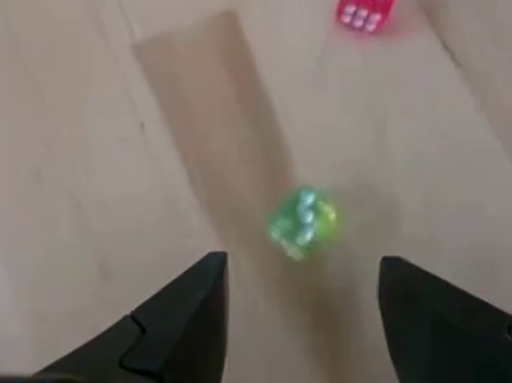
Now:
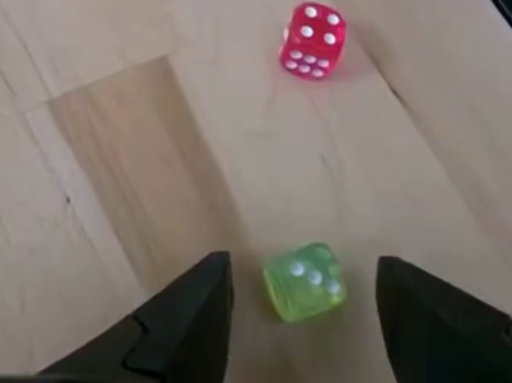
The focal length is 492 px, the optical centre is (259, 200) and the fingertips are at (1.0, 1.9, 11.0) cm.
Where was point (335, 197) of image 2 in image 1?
[377, 144]
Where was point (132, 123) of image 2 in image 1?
[202, 69]
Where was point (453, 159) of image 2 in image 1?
[498, 116]
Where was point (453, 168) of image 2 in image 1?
[499, 124]
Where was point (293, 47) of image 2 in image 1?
[347, 3]
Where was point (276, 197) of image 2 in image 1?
[323, 141]
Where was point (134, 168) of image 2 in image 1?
[200, 106]
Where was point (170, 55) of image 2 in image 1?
[237, 7]
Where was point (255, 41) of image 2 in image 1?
out of view
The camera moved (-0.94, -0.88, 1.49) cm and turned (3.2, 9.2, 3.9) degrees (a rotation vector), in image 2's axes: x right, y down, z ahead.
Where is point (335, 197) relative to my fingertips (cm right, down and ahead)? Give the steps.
Match in image 1: (377, 144)
Lens distortion: small
Corrected for the turn = (377, 144) rotated by (-3.2, -9.2, -3.9) degrees = (293, 168)
Shift in x = 293 − 335 = -42 px
Pixels from centre = 293 − 259 = 34 px
Depth = (focal length × move right − pixels from centre × move ahead) / shift = (492 × (-0.94) − 34 × 1.49) / (-42) = (-462.48 − 50.66) / (-42) = -513.14 / (-42) = 12.2 cm
Right of the camera = (x − centre x) × depth / focal length = (335 − 259) × 12.2 / 492 = 1.9 cm
Down from the camera = (y − centre y) × depth / focal length = (197 − 200) × 12.2 / 492 = -0.1 cm
From the fingertips = (right, down, depth) − fingertips = (1.9, -0.1, 12.2) − (1.0, 1.9, 11.0) = (0.9, -2.0, 1.2) cm
Is that point where the fingertips would close? no
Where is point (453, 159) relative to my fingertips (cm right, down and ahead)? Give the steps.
Match in image 1: (498, 116)
Lens distortion: small
Corrected for the turn = (498, 116) rotated by (-3.2, -9.2, -3.9) degrees = (400, 136)
Shift in x = 400 − 453 = -53 px
Pixels from centre = 400 − 259 = 141 px
Depth = (focal length × move right − pixels from centre × move ahead) / shift = (492 × (-0.94) − 141 × 1.49) / (-53) = (-462.48 − 210.09) / (-53) = -672.57 / (-53) = 12.7 cm
Right of the camera = (x − centre x) × depth / focal length = (453 − 259) × 12.7 / 492 = 5.0 cm
Down from the camera = (y − centre y) × depth / focal length = (159 − 200) × 12.7 / 492 = -1.1 cm
From the fingertips = (right, down, depth) − fingertips = (5.0, -1.1, 12.7) − (1.0, 1.9, 11.0) = (4.0, -3.0, 1.7) cm
Is that point where the fingertips would close? no
